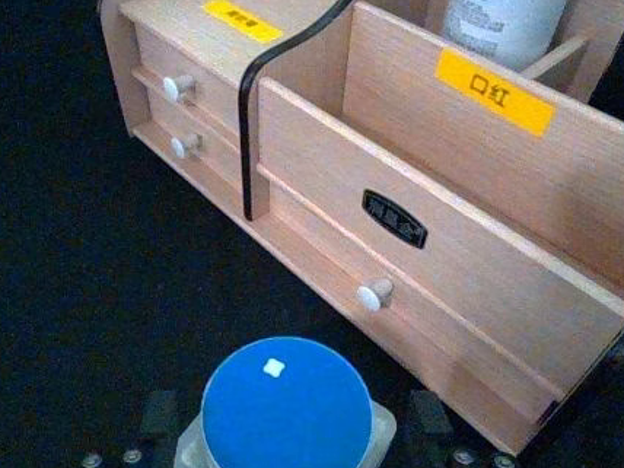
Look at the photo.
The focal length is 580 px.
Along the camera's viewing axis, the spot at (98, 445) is 22.1cm out.
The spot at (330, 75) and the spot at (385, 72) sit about 2.6cm from each other.
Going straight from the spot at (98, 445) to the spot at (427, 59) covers 20.5cm.
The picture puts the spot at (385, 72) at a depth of 25.9cm.
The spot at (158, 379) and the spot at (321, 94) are 14.9cm apart.
